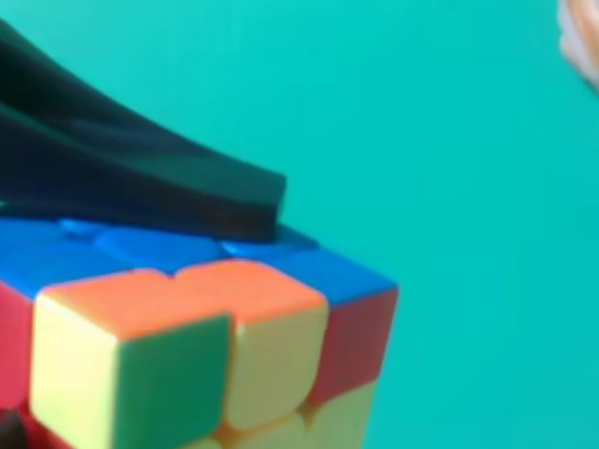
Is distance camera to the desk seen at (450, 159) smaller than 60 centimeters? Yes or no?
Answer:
yes
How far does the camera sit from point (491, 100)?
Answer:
approx. 41.4 centimeters
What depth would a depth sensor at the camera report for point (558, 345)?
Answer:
approx. 38.8 centimeters
